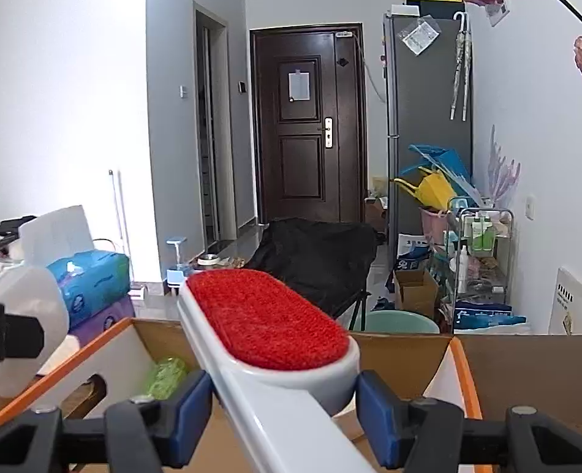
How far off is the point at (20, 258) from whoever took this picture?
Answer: About 0.51 m from the camera.
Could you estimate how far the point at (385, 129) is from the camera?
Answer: 4.50 m from the camera.
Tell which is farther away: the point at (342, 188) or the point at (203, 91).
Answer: The point at (342, 188) sits farther back.
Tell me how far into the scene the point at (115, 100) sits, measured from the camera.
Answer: Roughly 2.64 m from the viewpoint.
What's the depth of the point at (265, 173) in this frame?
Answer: Somewhere near 4.84 m.
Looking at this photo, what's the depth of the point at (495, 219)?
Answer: Estimated at 1.80 m.
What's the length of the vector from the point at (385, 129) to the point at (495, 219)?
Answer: 2.88 m
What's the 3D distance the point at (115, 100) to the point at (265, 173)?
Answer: 2.36 m or so.
